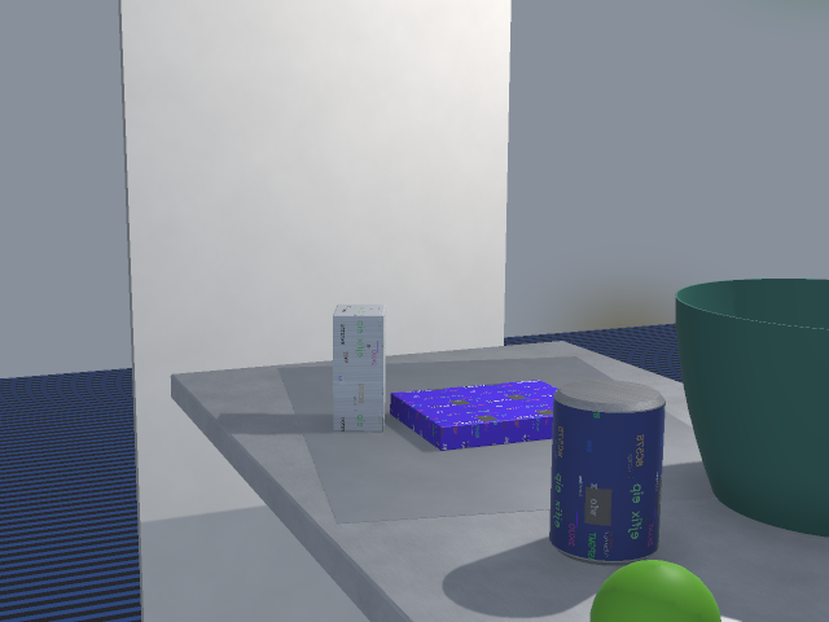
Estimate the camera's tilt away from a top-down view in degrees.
80°.

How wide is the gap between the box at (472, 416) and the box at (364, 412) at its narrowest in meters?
0.005 metres.

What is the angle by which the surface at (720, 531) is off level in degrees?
0°.

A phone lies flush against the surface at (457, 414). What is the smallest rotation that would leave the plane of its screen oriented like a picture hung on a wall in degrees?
90°.

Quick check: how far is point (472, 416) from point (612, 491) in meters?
0.300 metres.

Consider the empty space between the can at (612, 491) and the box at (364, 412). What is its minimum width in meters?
0.282 metres.

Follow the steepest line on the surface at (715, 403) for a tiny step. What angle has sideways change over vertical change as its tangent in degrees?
13°.

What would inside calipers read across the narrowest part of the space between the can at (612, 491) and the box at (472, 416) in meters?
0.204 metres.

